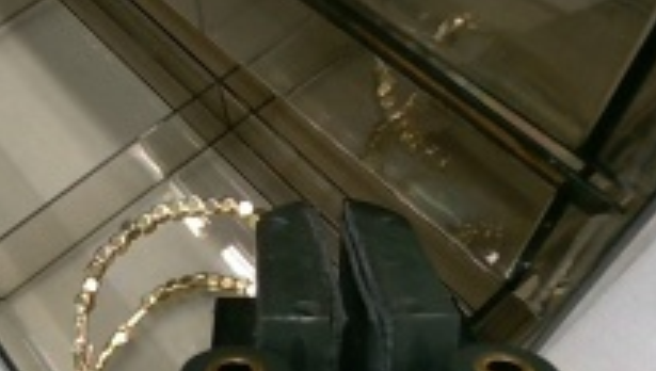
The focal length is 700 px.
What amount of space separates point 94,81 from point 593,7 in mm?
140

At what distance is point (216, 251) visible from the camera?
143 mm

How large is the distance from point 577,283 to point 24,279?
0.371ft

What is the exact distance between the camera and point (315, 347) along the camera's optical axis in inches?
3.09

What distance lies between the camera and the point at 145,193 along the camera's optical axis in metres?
0.157

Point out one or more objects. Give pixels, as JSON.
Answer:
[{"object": "beaded chain", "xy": [148, 302]}]

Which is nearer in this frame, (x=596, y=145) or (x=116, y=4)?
(x=596, y=145)

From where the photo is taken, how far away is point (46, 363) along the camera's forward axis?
0.446ft

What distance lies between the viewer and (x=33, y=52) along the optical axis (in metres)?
0.181

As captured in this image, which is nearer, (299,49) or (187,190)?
(299,49)

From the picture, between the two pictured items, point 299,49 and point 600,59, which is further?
point 299,49

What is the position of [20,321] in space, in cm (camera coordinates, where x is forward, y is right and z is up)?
(14.1, -6.5, -2.9)

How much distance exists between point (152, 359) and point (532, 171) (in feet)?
0.261

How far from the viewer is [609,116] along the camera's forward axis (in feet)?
0.226

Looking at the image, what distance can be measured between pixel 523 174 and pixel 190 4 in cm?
7.2

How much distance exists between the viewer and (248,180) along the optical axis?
15.9 cm

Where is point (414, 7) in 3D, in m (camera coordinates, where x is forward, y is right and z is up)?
(0.082, 0.010, 0.020)

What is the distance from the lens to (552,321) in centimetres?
7.9
